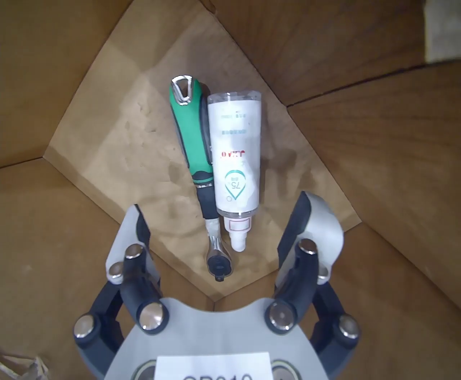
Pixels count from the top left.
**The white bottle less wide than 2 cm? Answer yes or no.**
No.

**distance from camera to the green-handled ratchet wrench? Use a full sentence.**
The camera is separated from the green-handled ratchet wrench by 13.3 cm.

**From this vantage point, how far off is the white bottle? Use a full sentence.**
The camera is separated from the white bottle by 12.2 cm.

